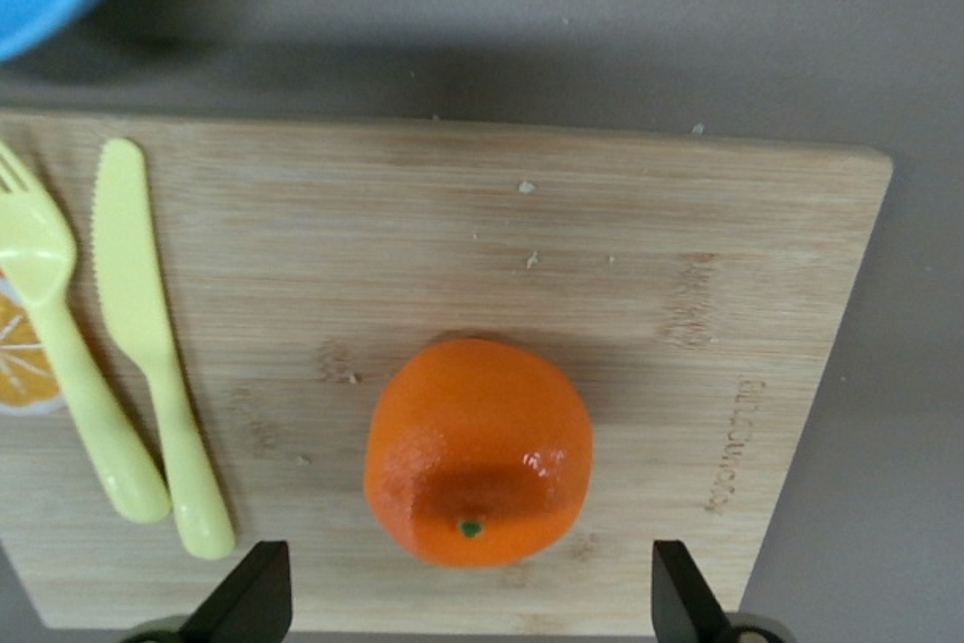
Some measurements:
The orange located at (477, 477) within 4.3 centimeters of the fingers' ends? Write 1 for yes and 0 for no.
1

